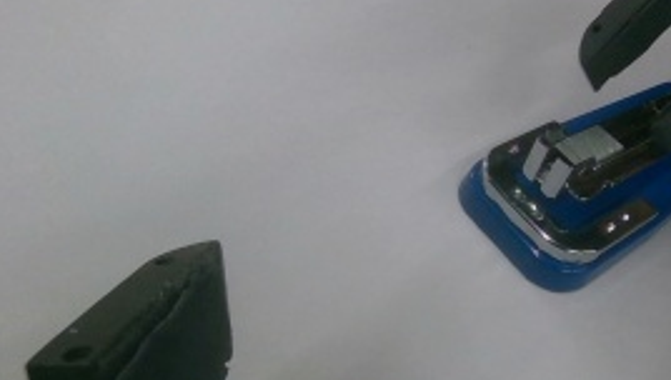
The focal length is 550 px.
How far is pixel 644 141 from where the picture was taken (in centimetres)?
18.4

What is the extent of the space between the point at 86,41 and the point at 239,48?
0.062 m

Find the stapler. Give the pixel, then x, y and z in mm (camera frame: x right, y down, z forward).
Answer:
(607, 201), at (94, 4, 179)

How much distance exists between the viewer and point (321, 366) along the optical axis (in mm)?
154

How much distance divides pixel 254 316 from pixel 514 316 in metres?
0.082

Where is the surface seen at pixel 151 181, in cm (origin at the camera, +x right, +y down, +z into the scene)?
(-6.3, -0.3, 19.7)

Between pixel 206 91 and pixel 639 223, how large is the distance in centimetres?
17.2

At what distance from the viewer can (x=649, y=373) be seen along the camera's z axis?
0.155 metres

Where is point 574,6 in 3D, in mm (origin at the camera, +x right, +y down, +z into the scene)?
(133, -103, 297)

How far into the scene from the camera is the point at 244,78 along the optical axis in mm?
236

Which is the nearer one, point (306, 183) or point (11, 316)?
point (11, 316)

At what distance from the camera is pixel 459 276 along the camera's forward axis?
0.177 metres

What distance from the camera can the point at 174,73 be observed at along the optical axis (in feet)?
0.772

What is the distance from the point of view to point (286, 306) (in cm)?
16.7

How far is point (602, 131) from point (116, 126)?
0.571ft

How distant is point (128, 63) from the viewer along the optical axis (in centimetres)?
23.7

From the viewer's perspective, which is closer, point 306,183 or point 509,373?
point 509,373

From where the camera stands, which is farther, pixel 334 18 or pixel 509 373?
pixel 334 18
